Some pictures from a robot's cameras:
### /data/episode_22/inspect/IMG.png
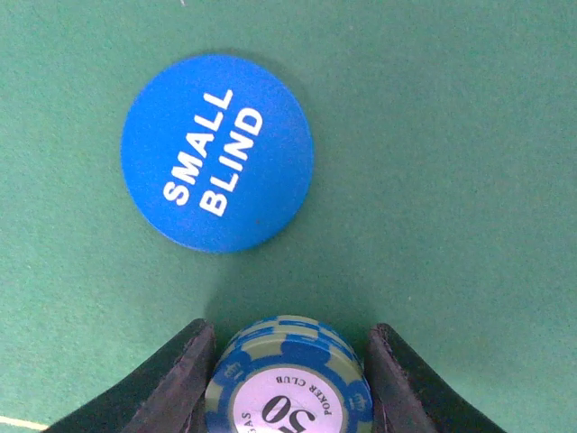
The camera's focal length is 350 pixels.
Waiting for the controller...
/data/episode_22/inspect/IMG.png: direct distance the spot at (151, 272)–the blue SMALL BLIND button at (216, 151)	4 cm.
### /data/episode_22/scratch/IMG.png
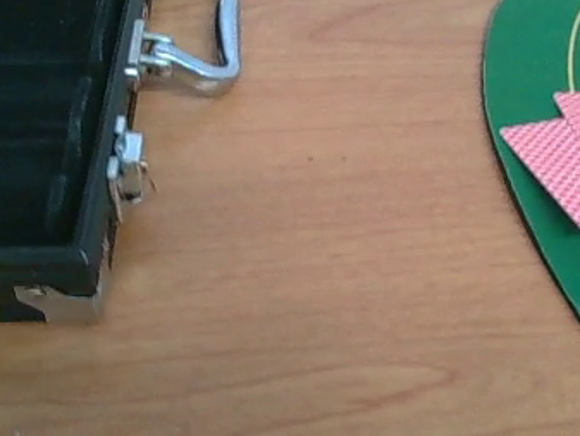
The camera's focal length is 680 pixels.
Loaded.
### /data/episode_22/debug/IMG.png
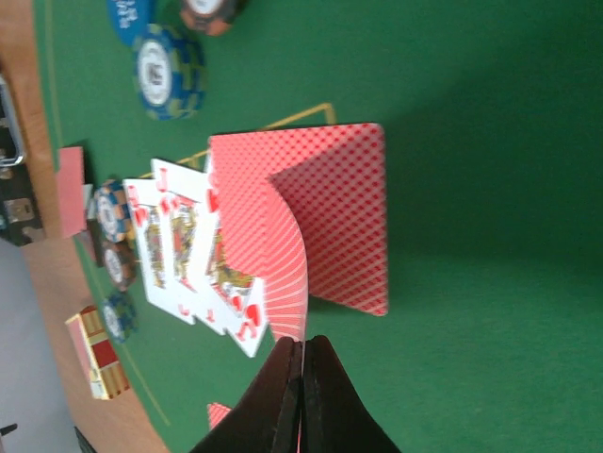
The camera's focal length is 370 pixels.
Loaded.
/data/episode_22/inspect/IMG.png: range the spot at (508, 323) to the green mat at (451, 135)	5 cm.
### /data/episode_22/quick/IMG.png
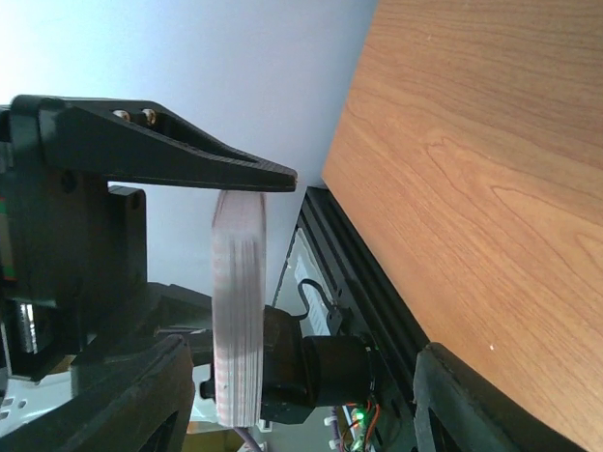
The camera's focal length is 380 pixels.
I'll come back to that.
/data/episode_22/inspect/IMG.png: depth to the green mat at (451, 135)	9 cm.
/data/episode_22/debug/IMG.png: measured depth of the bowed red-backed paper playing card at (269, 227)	15 cm.
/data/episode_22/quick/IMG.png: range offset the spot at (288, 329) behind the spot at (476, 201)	7 cm.
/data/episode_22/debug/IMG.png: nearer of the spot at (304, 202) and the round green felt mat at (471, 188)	The round green felt mat at (471, 188).
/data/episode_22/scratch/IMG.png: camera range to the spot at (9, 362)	19 cm.
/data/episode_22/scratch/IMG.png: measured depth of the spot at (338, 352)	19 cm.
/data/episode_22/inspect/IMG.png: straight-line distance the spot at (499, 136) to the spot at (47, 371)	14 cm.
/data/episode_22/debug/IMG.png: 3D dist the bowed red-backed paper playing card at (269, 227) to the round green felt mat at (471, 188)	8 cm.
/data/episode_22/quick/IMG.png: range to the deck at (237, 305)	10 cm.
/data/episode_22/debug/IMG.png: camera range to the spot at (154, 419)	33 cm.
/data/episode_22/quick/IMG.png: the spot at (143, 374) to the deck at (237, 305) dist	3 cm.
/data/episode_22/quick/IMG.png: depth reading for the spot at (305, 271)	55 cm.
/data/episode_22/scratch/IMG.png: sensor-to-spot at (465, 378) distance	19 cm.
